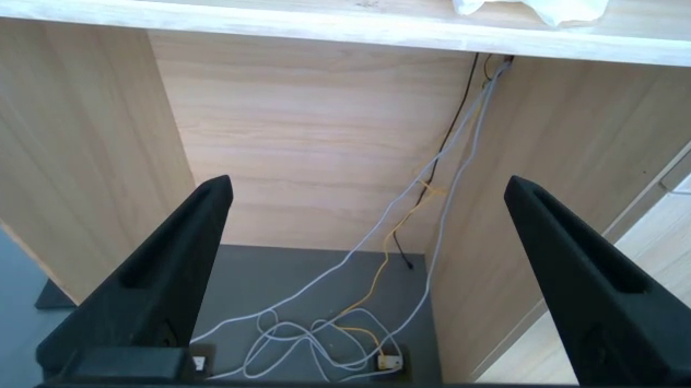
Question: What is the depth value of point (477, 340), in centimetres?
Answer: It's 86.3cm away.

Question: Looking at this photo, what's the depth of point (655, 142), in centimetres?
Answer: I'd estimate 43.6cm.

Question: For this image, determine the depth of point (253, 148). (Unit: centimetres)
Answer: 102.5cm, roughly.

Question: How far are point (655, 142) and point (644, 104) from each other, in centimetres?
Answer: Just about 5.4cm.

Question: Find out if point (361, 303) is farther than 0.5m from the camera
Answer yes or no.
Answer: Yes.

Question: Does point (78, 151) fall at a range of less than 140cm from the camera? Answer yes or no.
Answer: Yes.

